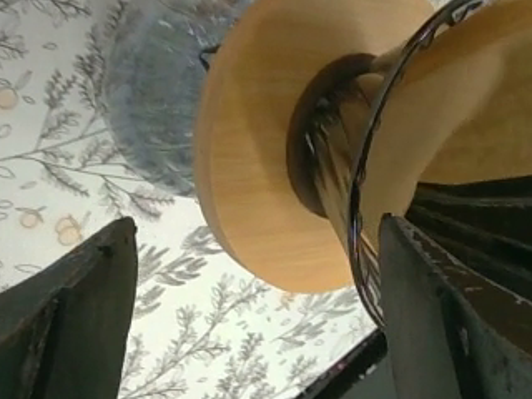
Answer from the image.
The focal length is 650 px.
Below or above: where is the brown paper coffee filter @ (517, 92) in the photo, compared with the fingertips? Above
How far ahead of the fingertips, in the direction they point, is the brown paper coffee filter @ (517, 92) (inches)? Around 2.1 inches
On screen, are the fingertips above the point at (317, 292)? Yes
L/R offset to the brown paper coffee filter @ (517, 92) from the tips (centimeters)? Right 7.6 centimeters
